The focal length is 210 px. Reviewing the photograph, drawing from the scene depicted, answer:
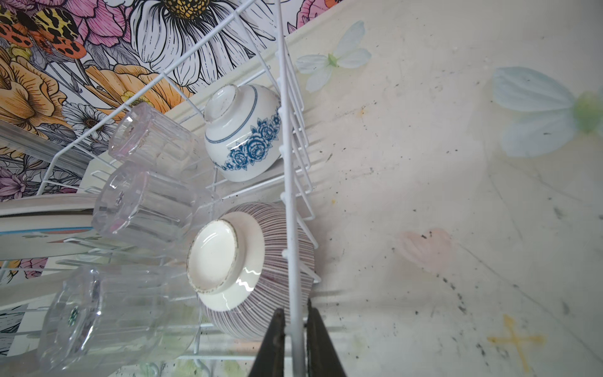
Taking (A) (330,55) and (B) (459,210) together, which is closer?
(B) (459,210)

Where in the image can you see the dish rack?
[289, 182]

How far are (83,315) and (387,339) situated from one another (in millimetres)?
228

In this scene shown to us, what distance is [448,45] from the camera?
0.702 feet

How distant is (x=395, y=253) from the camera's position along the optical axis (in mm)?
171

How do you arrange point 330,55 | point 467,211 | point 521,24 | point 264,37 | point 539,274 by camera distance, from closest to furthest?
point 539,274, point 467,211, point 521,24, point 330,55, point 264,37

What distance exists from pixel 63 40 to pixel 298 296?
0.599m

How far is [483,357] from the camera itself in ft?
0.425

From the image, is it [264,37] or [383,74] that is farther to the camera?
[264,37]

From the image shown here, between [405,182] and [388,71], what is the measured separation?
13.2 cm

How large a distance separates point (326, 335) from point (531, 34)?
281 millimetres

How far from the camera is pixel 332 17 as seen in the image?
0.323m

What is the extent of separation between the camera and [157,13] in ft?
1.154

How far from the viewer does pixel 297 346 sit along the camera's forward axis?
7.8 centimetres

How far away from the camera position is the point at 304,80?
30.2 centimetres

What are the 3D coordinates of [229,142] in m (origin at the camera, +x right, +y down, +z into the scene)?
(-0.067, -0.054, 0.213)

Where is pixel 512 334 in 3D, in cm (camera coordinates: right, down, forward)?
(13.1, 7.6, 12.7)

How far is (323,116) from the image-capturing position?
26.0cm
